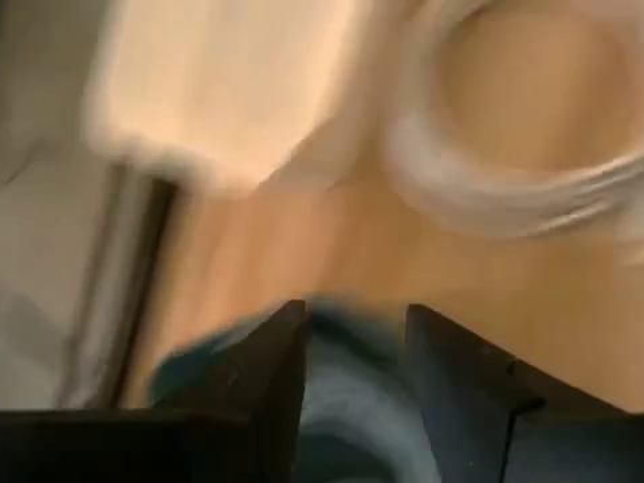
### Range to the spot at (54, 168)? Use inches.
Estimated at 64.1 in.

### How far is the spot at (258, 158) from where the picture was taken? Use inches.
About 9.8 in from the camera.

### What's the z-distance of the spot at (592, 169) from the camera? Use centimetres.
Roughly 21.5 cm from the viewpoint.

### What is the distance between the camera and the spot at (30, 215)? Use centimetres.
Close to 170.2 cm.

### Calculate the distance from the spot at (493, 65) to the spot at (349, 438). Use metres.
0.235 m or so.

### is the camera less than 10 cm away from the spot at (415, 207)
Nope

